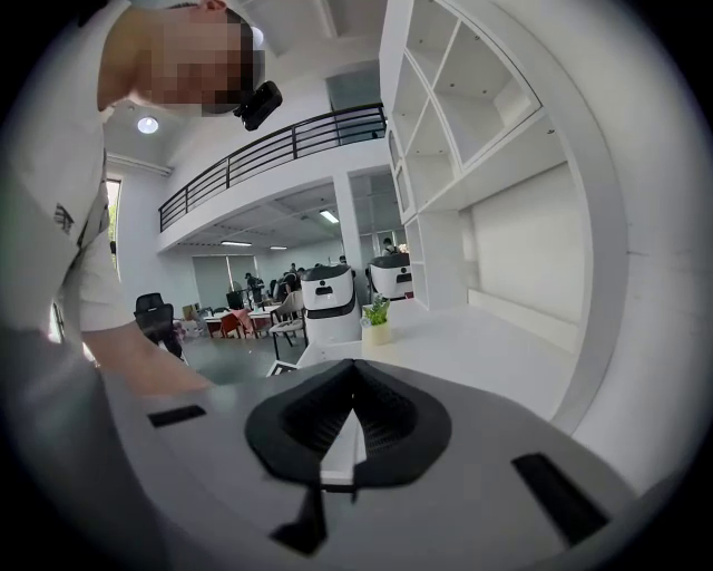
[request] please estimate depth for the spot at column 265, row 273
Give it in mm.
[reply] It's 4334 mm away.
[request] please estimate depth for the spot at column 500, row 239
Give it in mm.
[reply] It's 578 mm away.
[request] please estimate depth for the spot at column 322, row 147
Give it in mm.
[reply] It's 2270 mm away.
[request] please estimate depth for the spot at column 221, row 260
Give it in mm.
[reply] It's 4371 mm away.
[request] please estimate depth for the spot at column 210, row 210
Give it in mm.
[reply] It's 2423 mm away.
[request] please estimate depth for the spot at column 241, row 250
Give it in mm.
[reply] It's 4338 mm away.
